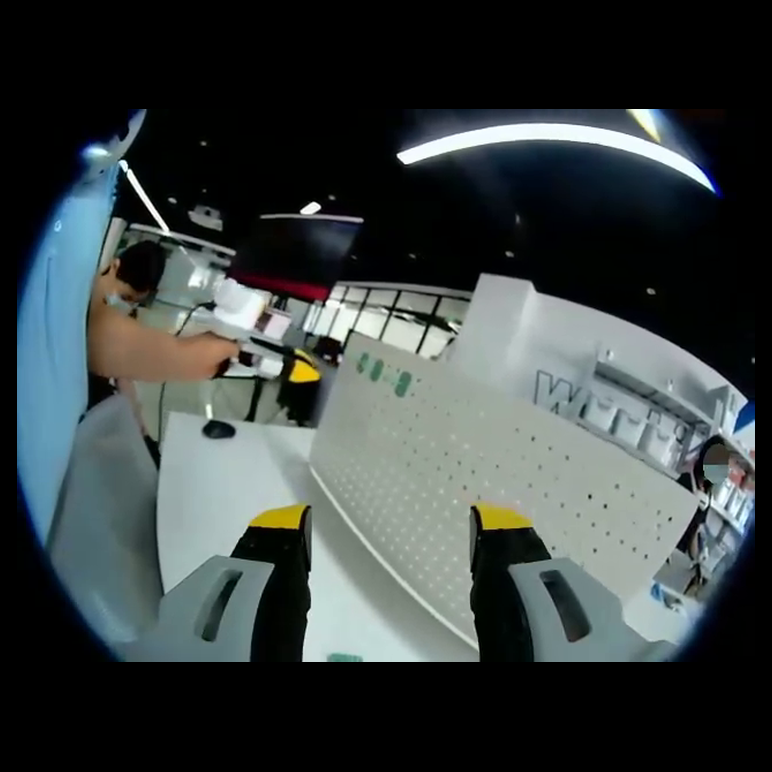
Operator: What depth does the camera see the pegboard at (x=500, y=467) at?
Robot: 0.28 m.
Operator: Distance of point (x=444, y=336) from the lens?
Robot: 3.93 m.
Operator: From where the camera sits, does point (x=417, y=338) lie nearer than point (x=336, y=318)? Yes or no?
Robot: Yes.
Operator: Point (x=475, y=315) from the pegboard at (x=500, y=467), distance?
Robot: 2.86 m.
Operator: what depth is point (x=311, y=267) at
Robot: 0.73 m.
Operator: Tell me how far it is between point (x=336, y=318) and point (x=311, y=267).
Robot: 4.90 m.
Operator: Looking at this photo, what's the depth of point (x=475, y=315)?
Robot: 2.78 m.
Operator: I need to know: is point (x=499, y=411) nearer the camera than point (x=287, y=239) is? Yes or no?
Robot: Yes.
